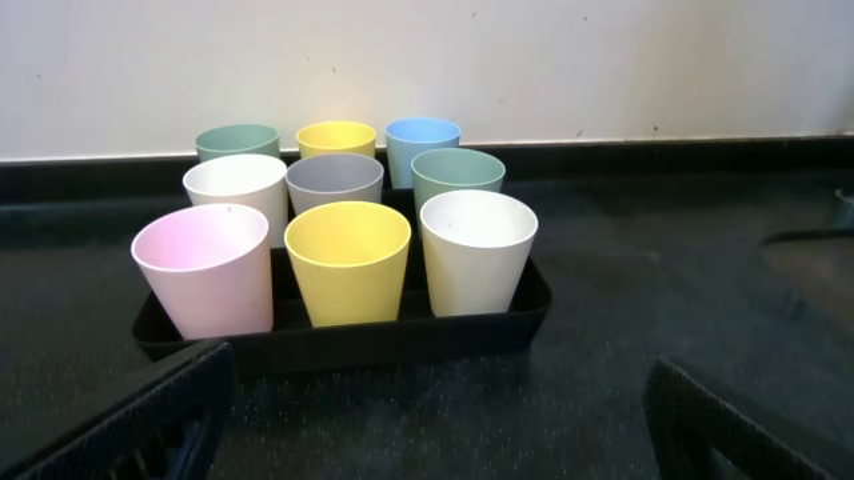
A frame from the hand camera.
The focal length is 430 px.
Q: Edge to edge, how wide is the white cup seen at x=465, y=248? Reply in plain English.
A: 2.5 inches or so.
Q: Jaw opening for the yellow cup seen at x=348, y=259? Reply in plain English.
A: I'd say 2.5 inches.
